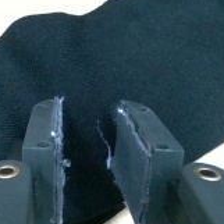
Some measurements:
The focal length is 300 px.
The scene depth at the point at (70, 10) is 5.8 inches.
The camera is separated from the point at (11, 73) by 4.6 inches.
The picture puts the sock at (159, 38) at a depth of 5.4 inches.
